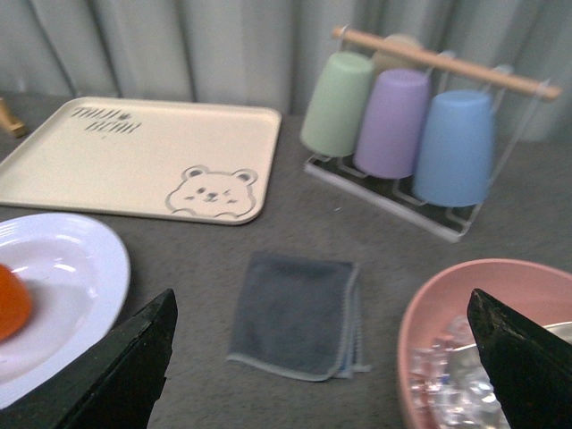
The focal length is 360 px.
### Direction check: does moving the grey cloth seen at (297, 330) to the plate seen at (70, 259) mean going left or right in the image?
left

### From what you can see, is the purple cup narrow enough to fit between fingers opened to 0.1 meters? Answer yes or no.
yes

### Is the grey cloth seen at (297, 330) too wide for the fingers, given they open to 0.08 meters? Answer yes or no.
yes

